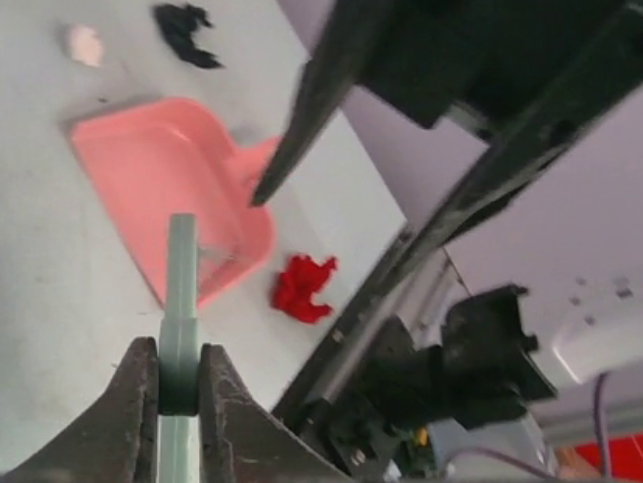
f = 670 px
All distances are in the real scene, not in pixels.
**Please compute the straight-line distance between the spot at pixel (232, 257) and the spot at pixel (89, 267). Roughly is fine. Say it as you would aloud.**
One hundred thirty-seven millimetres

**Checking: how far is the spot at pixel (232, 257) from my camera right now? Roughly is fine. Say it as you would aloud.**
Five hundred six millimetres

**Tell me how far into the scene the spot at pixel (168, 198) sits, measured from the camera. Roughly is fine. Say it as you would aloud.**
Four hundred seventy-six millimetres

